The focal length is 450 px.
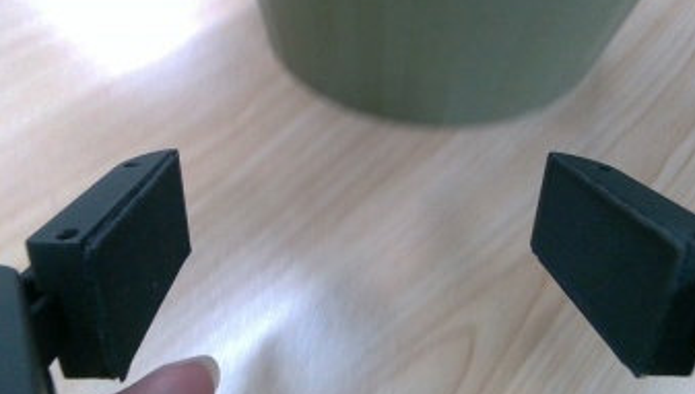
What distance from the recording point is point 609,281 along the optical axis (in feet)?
0.264

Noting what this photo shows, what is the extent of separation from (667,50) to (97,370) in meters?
0.250

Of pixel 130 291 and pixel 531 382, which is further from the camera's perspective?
pixel 531 382

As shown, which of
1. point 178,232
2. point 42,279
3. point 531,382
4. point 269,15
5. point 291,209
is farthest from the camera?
point 269,15

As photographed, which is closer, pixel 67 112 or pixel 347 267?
pixel 347 267

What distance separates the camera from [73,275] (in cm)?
6.4

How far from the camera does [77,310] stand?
6.6 centimetres

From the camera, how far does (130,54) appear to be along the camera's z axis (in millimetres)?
213

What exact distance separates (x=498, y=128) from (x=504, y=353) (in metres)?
0.090

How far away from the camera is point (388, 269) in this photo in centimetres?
15.2

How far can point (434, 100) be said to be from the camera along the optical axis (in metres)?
0.170

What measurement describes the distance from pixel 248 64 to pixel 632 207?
0.569 feet

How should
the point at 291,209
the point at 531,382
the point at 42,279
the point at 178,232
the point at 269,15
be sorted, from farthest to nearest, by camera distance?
the point at 269,15 > the point at 291,209 > the point at 531,382 > the point at 178,232 > the point at 42,279

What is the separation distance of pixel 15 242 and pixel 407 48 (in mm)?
156

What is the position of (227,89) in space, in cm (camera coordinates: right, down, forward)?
(-5.4, -4.8, 19.8)

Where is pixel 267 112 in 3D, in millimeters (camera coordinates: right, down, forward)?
(-35, -36, 190)

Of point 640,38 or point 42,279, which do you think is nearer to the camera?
point 42,279

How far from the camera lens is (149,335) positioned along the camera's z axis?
14.0 cm

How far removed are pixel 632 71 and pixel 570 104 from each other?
0.125 feet

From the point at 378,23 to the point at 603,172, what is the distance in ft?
0.286

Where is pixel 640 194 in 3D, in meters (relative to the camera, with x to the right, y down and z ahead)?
(0.052, 0.000, 0.080)

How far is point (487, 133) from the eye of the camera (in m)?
0.182

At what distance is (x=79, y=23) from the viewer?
0.227m
